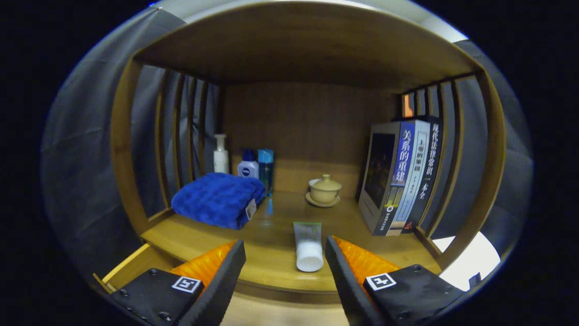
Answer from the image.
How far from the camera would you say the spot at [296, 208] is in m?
0.402 m.

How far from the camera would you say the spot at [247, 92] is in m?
0.463 m.

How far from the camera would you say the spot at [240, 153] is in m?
0.508 m.

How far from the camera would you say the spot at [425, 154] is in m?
0.229 m.

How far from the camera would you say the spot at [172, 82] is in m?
0.262 m.

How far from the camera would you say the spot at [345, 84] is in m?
0.405 m.

